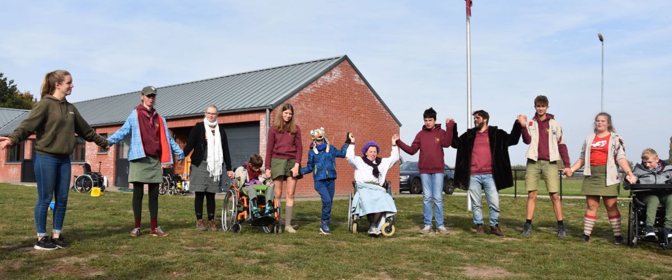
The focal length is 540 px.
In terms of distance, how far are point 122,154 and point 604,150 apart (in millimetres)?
20939

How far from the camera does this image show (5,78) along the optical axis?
6166 cm

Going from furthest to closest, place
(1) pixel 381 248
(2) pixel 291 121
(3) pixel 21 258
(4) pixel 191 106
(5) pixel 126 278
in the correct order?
(4) pixel 191 106, (2) pixel 291 121, (1) pixel 381 248, (3) pixel 21 258, (5) pixel 126 278

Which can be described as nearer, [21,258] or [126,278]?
[126,278]

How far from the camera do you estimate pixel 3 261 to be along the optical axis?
17.0 feet

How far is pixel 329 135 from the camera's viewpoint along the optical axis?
18.8 meters

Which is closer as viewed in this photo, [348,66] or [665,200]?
[665,200]

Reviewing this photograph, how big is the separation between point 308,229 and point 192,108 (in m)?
13.4

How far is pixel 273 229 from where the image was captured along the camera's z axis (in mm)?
7789

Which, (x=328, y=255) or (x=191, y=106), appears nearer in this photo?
(x=328, y=255)

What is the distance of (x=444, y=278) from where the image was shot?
15.5 feet

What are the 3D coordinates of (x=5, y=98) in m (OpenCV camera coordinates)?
(-36.61, -4.63, 59.91)

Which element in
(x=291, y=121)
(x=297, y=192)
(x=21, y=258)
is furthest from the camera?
(x=297, y=192)

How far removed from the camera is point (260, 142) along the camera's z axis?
17.1 m

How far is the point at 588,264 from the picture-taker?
544 centimetres

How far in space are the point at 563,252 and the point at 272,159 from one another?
13.2ft

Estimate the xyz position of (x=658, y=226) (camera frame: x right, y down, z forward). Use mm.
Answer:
(3927, 1054, 6582)

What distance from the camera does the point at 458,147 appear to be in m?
8.05

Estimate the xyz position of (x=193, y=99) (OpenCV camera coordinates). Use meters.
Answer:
(-5.81, -1.63, 22.03)

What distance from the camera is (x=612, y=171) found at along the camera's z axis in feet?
23.0

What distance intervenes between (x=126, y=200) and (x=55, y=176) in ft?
29.1

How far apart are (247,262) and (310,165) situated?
268cm

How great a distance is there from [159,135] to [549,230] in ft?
19.8
